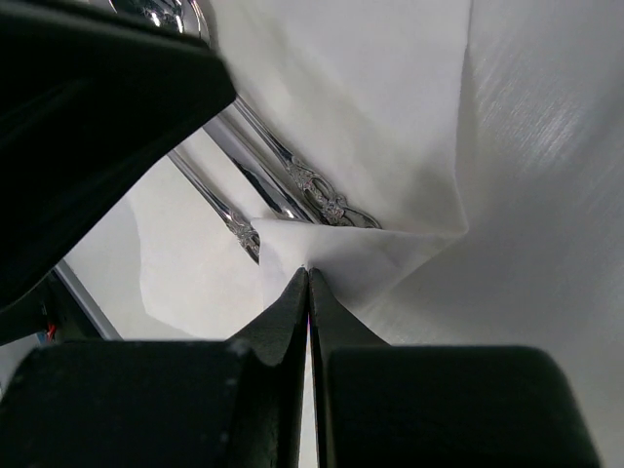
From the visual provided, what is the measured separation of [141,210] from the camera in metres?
0.231

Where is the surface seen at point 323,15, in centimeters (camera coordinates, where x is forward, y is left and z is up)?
(12.7, -0.3, 7.3)

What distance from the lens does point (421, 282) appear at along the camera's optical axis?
0.422 feet

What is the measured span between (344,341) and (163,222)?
0.170 m

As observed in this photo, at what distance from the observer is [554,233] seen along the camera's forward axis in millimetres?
102

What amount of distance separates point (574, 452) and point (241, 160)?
0.508 ft

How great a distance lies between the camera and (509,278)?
111mm

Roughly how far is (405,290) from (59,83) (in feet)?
0.366

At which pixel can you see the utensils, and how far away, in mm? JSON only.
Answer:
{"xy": [310, 186], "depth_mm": 147}

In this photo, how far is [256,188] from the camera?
0.165 m

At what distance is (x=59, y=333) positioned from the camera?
36.5 cm

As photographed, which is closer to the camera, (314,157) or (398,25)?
(398,25)

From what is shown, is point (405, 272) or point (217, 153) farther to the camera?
point (217, 153)

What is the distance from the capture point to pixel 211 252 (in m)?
0.197

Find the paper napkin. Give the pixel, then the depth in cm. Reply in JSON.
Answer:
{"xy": [370, 97], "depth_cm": 12.4}

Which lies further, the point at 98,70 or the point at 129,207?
the point at 129,207

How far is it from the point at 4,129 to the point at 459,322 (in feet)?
0.419

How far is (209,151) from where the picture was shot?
17.9 cm

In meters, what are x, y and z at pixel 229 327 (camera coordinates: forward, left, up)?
(0.204, 0.045, -0.050)
